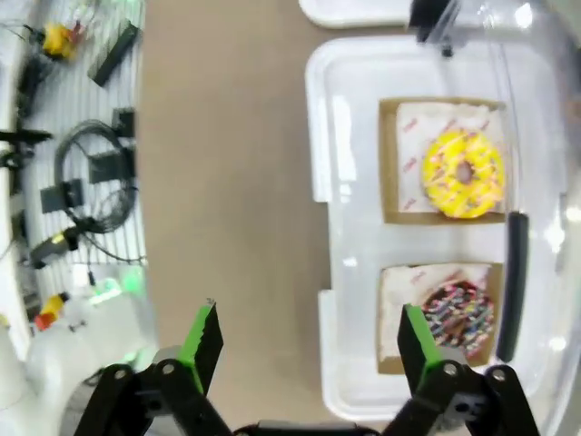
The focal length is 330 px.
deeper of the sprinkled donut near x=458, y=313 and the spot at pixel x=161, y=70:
The spot at pixel x=161, y=70.
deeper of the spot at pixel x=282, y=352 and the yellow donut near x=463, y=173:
The spot at pixel x=282, y=352.
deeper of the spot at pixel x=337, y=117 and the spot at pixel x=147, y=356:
The spot at pixel x=147, y=356.
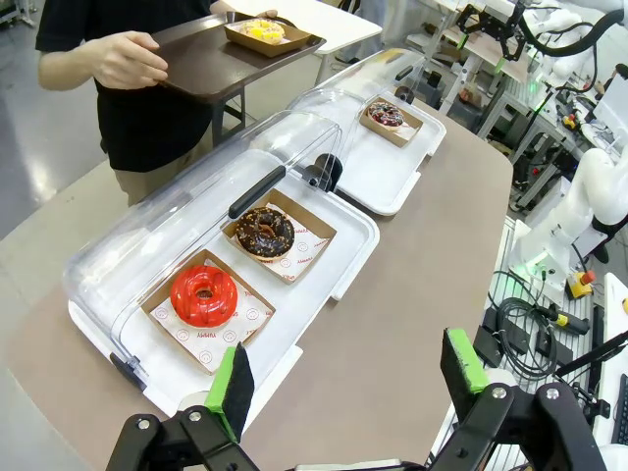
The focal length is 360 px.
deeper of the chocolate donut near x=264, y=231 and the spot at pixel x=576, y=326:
The spot at pixel x=576, y=326.
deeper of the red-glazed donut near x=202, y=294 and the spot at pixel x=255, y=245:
The spot at pixel x=255, y=245.
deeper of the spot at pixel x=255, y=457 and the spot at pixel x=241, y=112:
The spot at pixel x=241, y=112.
